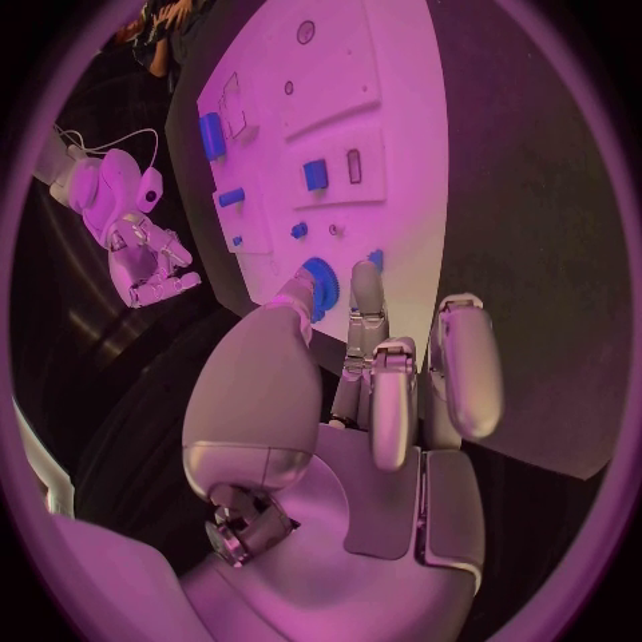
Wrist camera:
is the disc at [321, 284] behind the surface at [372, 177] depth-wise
Yes
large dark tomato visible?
No
